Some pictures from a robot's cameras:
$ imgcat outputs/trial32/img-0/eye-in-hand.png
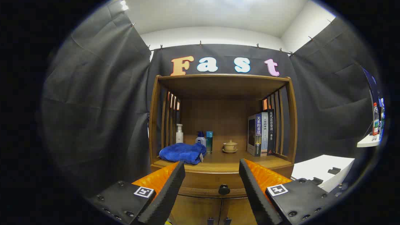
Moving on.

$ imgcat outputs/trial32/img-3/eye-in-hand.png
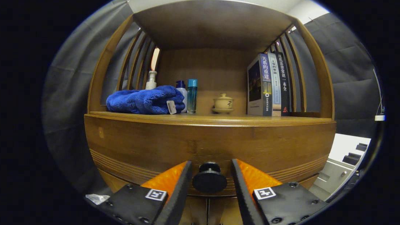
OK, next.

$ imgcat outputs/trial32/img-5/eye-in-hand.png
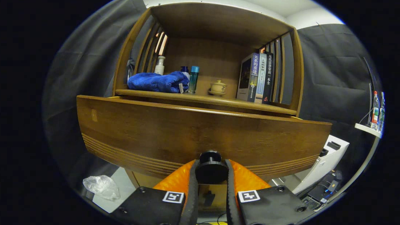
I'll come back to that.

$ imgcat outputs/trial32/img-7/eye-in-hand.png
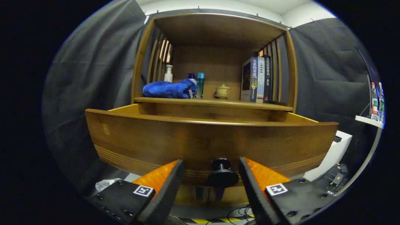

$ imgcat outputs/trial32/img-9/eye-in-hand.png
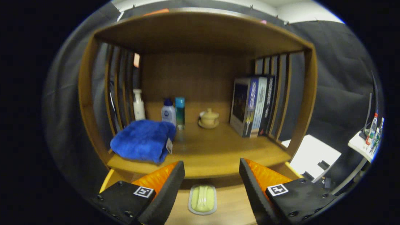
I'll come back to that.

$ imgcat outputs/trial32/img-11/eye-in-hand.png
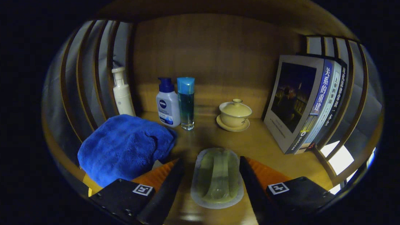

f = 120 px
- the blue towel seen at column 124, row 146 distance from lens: 5.5in
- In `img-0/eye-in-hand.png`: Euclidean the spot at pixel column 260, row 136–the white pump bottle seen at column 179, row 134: 17.0in
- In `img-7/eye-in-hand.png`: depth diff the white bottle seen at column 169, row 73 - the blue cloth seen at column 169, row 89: 8.0in
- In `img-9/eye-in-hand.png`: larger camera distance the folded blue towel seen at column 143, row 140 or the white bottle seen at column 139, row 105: the white bottle
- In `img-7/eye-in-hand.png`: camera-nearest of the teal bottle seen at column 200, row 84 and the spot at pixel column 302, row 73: the teal bottle seen at column 200, row 84
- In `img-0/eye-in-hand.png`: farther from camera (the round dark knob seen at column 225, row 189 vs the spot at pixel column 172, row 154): the spot at pixel column 172, row 154
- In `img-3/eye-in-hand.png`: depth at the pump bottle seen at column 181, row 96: 13.2in
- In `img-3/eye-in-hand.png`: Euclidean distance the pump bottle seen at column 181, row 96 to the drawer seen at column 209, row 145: 8.8in
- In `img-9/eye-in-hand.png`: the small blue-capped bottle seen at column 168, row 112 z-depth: 18.2in
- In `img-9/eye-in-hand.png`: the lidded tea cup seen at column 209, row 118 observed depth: 18.7in
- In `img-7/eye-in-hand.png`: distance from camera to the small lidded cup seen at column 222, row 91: 23.1in
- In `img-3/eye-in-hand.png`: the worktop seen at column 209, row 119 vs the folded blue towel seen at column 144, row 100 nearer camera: the worktop
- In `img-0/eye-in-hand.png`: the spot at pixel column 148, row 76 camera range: 50.5in
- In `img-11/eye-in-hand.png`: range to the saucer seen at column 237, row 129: 11.0in
